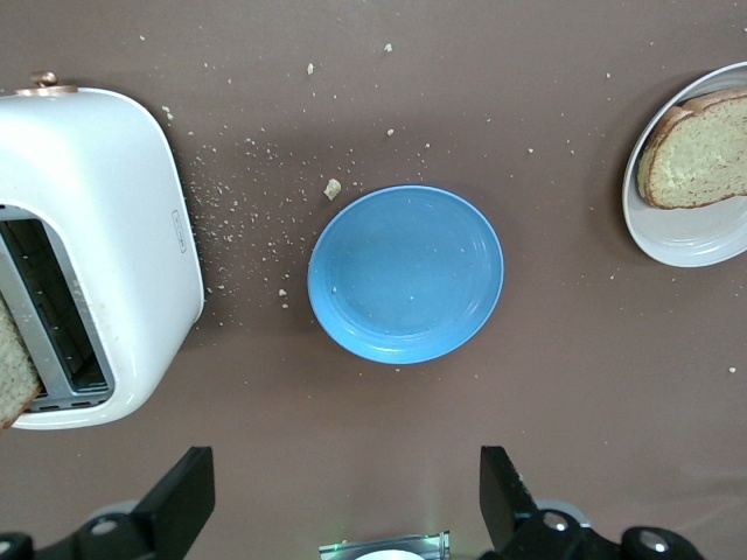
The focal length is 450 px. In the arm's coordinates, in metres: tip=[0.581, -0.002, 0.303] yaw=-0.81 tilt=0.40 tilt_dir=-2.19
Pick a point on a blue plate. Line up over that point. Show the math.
Blue plate: at (405, 267)
Where the gripper would land: (340, 211)
Error right in the picture ≈ 0.064 m
Error up in the picture ≈ -0.069 m
Picture right, in the arm's axes = (cos(yaw), sin(yaw)) = (cos(-0.81), sin(-0.81)) = (0.689, -0.724)
Picture up, in the arm's axes = (-sin(yaw), cos(yaw)) = (0.724, 0.689)
Move = error right * picture right + error up * picture up = 0.064 * (0.689, -0.724) + (-0.069) * (0.724, 0.689) = (-0.006, -0.094) m
Goal = tip + move = (0.581, -0.002) + (-0.006, -0.094) = (0.575, -0.096) m
Distance to move = sqrt((-0.006)^2 + (-0.094)^2) = 0.094 m
Lined up before the move (within 0.02 m)? 0.094 >= 0.02, so no
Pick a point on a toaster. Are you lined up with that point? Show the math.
Toaster: at (102, 279)
Where the gripper would land: (340, 211)
Error right in the picture ≈ -0.151 m
Error up in the picture ≈ 0.007 m, after correcting for the viewing angle (in raw pixels, the point is below the landing spot)
Picture right, in the arm's axes = (cos(yaw), sin(yaw)) = (cos(-0.81), sin(-0.81)) = (0.689, -0.724)
Picture up, in the arm's axes = (-sin(yaw), cos(yaw)) = (0.724, 0.689)
Move = error right * picture right + error up * picture up = -0.151 * (0.689, -0.724) + 0.007 * (0.724, 0.689) = (-0.099, 0.114) m
Goal = tip + move = (0.581, -0.002) + (-0.099, 0.114) = (0.482, 0.112) m
Distance to move = sqrt((-0.099)^2 + 0.114^2) = 0.151 m
Lined up (within 0.02 m)? 0.151 >= 0.02, so no
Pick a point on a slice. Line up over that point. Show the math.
Slice: at (693, 160)
Where the gripper would land: (340, 211)
Error right in the picture ≈ 0.334 m
Error up in the picture ≈ 0.036 m
Picture right, in the arm's axes = (cos(yaw), sin(yaw)) = (cos(-0.81), sin(-0.81)) = (0.689, -0.724)
Picture up, in the arm's axes = (-sin(yaw), cos(yaw)) = (0.724, 0.689)
Move = error right * picture right + error up * picture up = 0.334 * (0.689, -0.724) + 0.036 * (0.724, 0.689) = (0.256, -0.217) m
Goal = tip + move = (0.581, -0.002) + (0.256, -0.217) = (0.837, -0.219) m
Distance to move = sqrt(0.256^2 + (-0.217)^2) = 0.336 m
Lined up before the move (within 0.02 m)? 0.336 >= 0.02, so no
